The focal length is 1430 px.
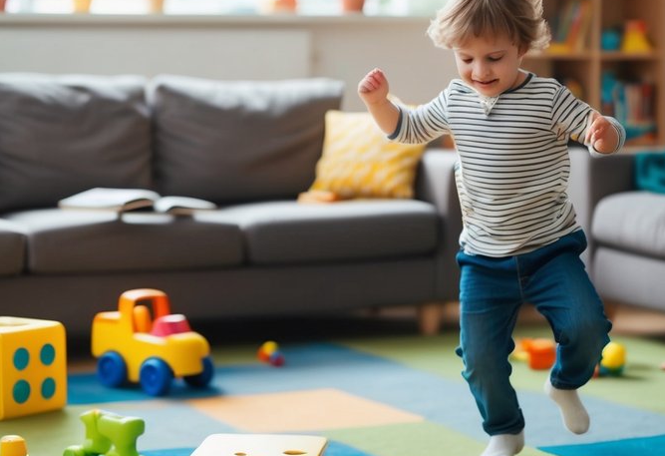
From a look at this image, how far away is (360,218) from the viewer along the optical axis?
443 cm

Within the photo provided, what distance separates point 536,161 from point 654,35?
3.22m

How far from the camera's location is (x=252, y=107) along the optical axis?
4906 mm

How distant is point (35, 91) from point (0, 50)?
559 mm

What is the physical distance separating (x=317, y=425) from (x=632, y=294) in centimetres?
144

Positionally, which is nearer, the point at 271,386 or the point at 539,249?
the point at 539,249

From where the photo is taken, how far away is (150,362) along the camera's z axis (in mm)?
3677

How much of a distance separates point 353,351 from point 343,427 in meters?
1.02

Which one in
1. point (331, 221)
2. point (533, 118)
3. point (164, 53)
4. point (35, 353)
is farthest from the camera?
point (164, 53)

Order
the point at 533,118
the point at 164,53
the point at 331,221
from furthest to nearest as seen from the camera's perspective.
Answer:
the point at 164,53 > the point at 331,221 > the point at 533,118

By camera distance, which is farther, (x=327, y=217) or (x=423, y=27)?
(x=423, y=27)

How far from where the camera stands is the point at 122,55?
5.35 m

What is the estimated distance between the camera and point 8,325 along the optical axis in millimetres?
3494

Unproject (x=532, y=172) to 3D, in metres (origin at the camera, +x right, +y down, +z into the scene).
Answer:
(0.40, -0.11, 2.85)

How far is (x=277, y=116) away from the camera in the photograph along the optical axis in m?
4.91

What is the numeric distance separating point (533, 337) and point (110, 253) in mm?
1346

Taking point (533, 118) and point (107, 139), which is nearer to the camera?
point (533, 118)

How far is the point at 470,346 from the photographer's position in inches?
115

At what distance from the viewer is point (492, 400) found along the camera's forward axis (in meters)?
2.93

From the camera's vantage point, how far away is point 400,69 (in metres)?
5.80

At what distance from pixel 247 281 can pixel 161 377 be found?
29.2 inches

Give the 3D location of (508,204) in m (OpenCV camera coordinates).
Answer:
(0.36, -0.05, 2.87)

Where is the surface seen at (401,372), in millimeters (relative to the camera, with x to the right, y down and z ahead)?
(192, 402, 3986)
